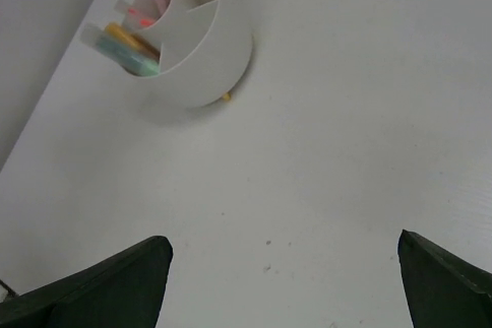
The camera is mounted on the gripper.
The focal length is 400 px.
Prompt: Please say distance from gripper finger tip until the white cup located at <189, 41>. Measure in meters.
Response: 0.373

